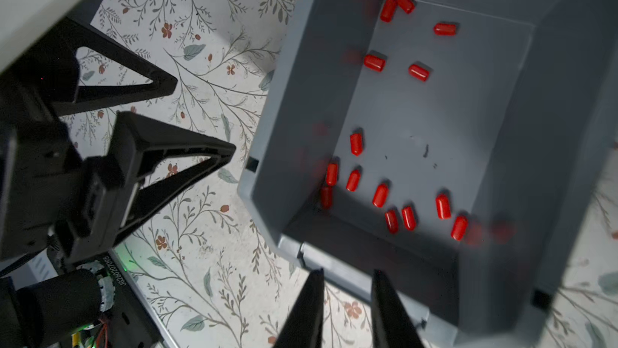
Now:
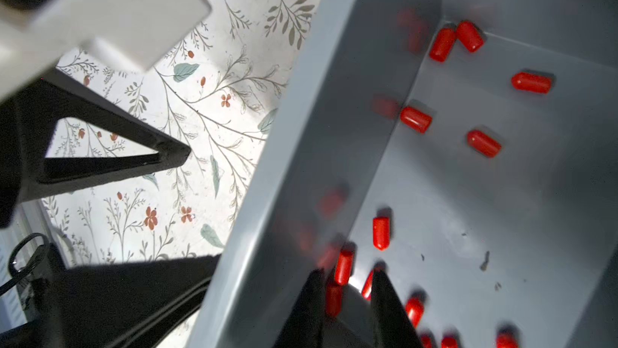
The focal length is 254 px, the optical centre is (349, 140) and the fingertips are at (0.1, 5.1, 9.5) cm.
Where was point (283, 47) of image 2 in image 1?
[274, 24]
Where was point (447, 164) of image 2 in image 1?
[397, 90]
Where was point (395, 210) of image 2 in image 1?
[365, 129]
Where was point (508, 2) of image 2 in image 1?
out of view
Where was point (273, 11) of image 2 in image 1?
out of view
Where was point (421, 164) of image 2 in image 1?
[380, 93]
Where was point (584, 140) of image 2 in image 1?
[478, 62]
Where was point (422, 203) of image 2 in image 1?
[383, 120]
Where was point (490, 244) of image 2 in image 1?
[428, 139]
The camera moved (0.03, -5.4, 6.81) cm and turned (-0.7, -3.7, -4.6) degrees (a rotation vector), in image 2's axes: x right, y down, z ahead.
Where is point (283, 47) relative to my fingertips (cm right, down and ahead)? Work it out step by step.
In image 1: (274, 24)
Lens distortion: small, but non-square pixels can throw off triangulation
Depth by eye ≈ 20.5 cm
Right of the camera ≈ -5.4 cm
Down from the camera ≈ -7.0 cm
From the fingertips = (right, down, depth) − fingertips = (-5.4, -7.0, 20.5) − (0.1, 5.1, 9.5) = (-5.5, -12.1, 11.0) cm
Between the fingers? no
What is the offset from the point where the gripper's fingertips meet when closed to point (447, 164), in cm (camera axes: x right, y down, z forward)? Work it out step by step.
In image 1: (397, 90)
Lens distortion: small, but non-square pixels can throw off triangulation
Depth by eye ≈ 15.7 cm
Right of the camera = (x − centre x) × depth ÷ focal length = (447 − 349) × 15.7 ÷ 254 = 6.1 cm
Down from the camera = (y − centre y) × depth ÷ focal length = (164 − 140) × 15.7 ÷ 254 = 1.5 cm
From the fingertips = (right, down, depth) − fingertips = (6.1, 1.5, 15.7) − (0.1, 5.1, 9.5) = (6.0, -3.6, 6.2) cm
Between the fingers? no
